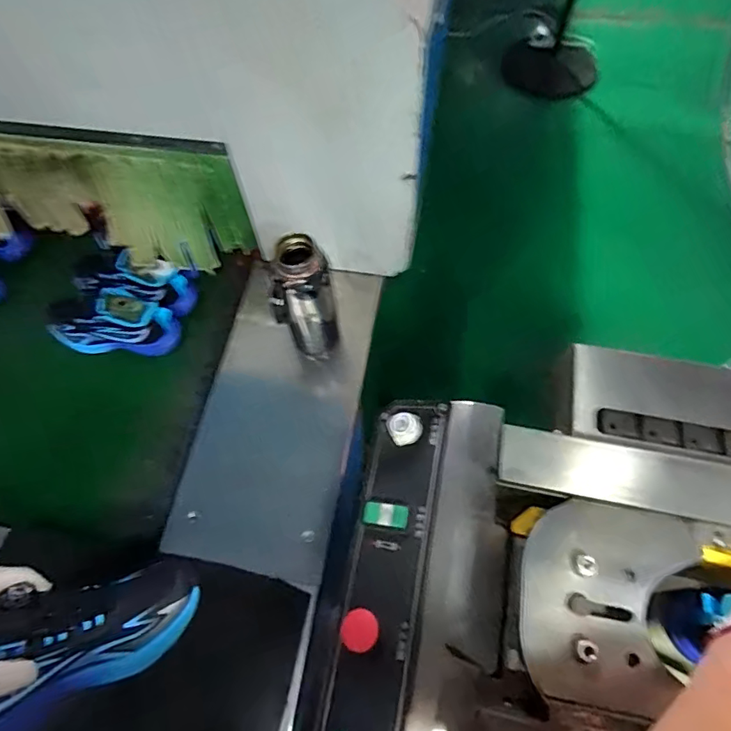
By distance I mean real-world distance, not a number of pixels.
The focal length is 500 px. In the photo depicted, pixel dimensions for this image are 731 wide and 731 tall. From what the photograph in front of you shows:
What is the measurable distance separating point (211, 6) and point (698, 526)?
746 millimetres

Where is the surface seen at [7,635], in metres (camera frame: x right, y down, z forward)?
(-0.297, 0.224, 0.413)

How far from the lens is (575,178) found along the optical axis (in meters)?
1.955

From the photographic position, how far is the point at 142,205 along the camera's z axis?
0.850 meters

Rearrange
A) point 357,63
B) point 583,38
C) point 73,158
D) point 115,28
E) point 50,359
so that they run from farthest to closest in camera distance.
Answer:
point 583,38 > point 50,359 > point 73,158 > point 115,28 > point 357,63

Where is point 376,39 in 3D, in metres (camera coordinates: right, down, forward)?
(0.011, -0.346, 0.528)

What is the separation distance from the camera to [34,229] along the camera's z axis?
93.4cm

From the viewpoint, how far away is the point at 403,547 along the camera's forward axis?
55.9 centimetres

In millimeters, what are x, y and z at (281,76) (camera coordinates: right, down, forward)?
(-104, -358, 614)

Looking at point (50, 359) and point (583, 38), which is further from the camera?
point (583, 38)

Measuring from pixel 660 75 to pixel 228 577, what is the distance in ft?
6.700

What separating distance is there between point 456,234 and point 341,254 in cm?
151.7

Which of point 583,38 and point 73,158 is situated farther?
point 583,38

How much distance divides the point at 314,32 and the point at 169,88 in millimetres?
241

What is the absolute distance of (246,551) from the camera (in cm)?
69.9

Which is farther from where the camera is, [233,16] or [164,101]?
[164,101]

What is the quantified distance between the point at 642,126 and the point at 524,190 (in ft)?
1.491

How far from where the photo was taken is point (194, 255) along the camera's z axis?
0.916 metres

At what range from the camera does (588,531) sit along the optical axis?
1.461 feet

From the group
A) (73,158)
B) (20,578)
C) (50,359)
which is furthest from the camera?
(50,359)

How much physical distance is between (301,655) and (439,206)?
1.970 meters

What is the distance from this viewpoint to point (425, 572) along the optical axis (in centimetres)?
53.6

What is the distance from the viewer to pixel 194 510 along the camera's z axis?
0.732 metres
